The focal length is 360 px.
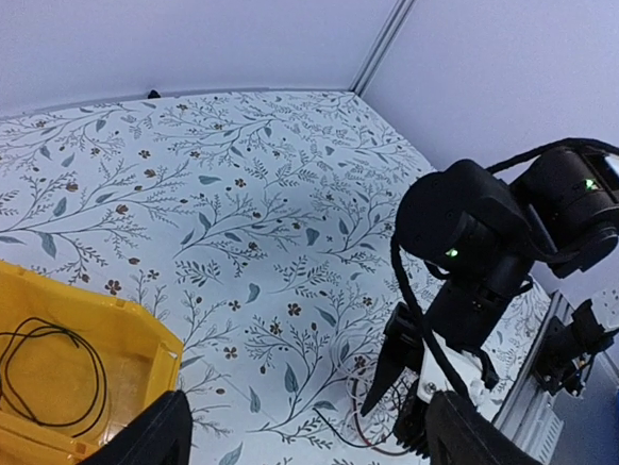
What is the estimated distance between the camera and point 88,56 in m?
0.441

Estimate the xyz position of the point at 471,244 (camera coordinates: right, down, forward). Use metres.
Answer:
(0.100, 0.007, 0.209)

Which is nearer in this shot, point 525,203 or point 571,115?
point 525,203

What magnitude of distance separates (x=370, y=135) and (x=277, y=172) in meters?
0.305

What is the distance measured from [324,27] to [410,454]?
30.82 inches

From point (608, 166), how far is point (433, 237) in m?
0.159

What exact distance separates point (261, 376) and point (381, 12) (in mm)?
825

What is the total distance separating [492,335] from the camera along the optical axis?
510 millimetres

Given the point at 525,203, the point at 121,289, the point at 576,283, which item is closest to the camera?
the point at 525,203

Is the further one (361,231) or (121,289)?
(361,231)

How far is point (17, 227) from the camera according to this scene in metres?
0.309

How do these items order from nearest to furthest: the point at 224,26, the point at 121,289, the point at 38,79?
the point at 121,289 → the point at 38,79 → the point at 224,26

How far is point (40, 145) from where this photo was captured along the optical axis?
1.274ft

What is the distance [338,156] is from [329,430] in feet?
1.535

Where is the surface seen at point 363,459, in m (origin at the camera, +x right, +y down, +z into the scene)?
(0.054, 0.227, 0.313)

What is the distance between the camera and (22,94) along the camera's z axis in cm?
40.2

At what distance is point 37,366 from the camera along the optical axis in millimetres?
240

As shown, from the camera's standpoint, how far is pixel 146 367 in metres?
0.290

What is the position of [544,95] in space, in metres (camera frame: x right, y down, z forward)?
(0.494, -0.287, 0.616)

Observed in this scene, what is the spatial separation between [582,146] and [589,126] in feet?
1.694

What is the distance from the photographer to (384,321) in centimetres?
44.1

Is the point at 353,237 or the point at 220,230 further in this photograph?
the point at 353,237

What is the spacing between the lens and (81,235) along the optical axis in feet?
1.126
